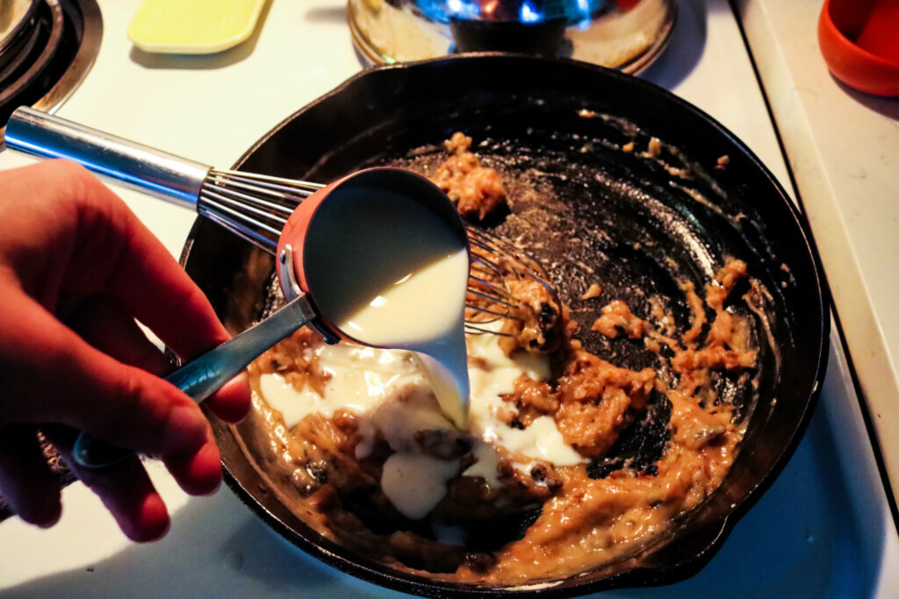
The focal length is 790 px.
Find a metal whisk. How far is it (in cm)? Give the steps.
Position in the image: (253, 201)
Opposite edges: (10, 124), (554, 295)
Apparent span = sqrt((554 - 10)**2 + (295 - 124)**2) = 570 px
Physical span ~ 21.5 cm
Distance from the camera = focal length * physical span / apparent span = 790 * 21.5 / 570 = 29.8 cm
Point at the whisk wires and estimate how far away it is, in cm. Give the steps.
Position in the image: (284, 196)
Opposite edges: (202, 188), (553, 293)
Apparent span = sqrt((553 - 202)**2 + (293 - 188)**2) = 366 px
Physical span ~ 14.7 cm
Distance from the camera = focal length * physical span / apparent span = 790 * 14.7 / 366 = 31.7 cm
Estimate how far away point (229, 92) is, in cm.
42.5
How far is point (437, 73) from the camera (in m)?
0.379
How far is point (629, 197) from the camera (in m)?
0.380
